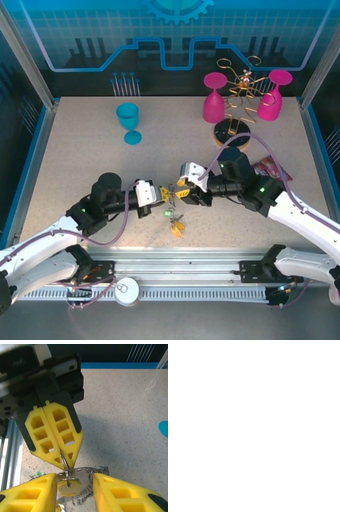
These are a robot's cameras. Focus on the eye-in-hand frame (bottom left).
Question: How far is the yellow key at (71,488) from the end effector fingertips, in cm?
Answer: 3.4 cm

